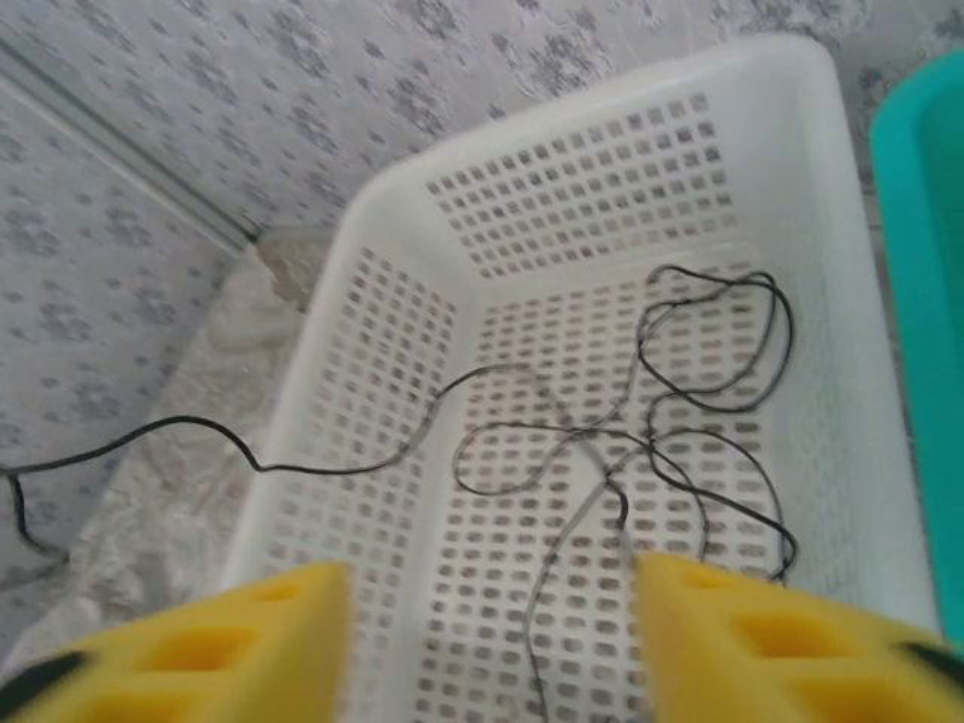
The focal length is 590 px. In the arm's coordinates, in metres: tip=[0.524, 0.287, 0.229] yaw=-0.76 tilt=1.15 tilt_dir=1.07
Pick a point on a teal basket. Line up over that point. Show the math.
Teal basket: at (919, 127)
Where the gripper would land: (736, 703)
Offset right in the image ≈ 0.122 m
Offset up in the image ≈ 0.155 m
Image right, in the arm's axes = (cos(yaw), sin(yaw)) = (cos(-0.76), sin(-0.76)) = (0.725, -0.689)
Image up, in the arm's axes = (-sin(yaw), cos(yaw)) = (0.689, 0.725)
Move = offset right * image right + offset up * image up = 0.122 * (0.725, -0.689) + 0.155 * (0.689, 0.725) = (0.195, 0.028) m
Goal = tip + move = (0.524, 0.287) + (0.195, 0.028) = (0.719, 0.315) m
Length of the move = sqrt(0.195^2 + 0.028^2) = 0.197 m
Lined up before moving (within 0.02 m)? 0.197 >= 0.02, so no
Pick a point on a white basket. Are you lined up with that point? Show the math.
White basket: at (506, 244)
Where the gripper would land: (736, 703)
Offset right in the image ≈ -0.066 m
Offset up in the image ≈ 0.256 m
Image right, in the arm's axes = (cos(yaw), sin(yaw)) = (cos(-0.76), sin(-0.76)) = (0.725, -0.689)
Image up, in the arm's axes = (-sin(yaw), cos(yaw)) = (0.689, 0.725)
Move = offset right * image right + offset up * image up = -0.066 * (0.725, -0.689) + 0.256 * (0.689, 0.725) = (0.129, 0.231) m
Goal = tip + move = (0.524, 0.287) + (0.129, 0.231) = (0.653, 0.518) m
Length of the move = sqrt(0.129^2 + 0.231^2) = 0.265 m
Lined up (within 0.02 m)? 0.265 >= 0.02, so no
